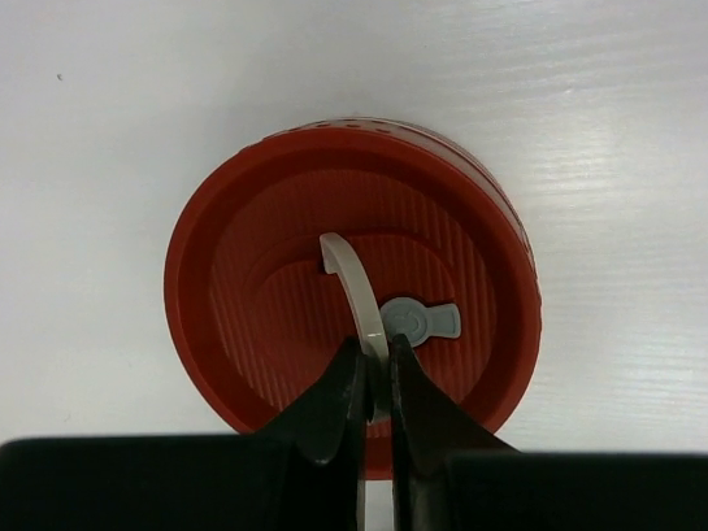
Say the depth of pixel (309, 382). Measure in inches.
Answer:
6.0 in.
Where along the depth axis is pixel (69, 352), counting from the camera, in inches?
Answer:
9.6 in.
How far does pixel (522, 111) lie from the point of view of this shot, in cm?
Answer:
16.6 cm.
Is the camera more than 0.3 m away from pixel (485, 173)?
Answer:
No.
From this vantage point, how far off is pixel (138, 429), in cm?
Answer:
25.1 cm.
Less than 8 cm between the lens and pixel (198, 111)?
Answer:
No.
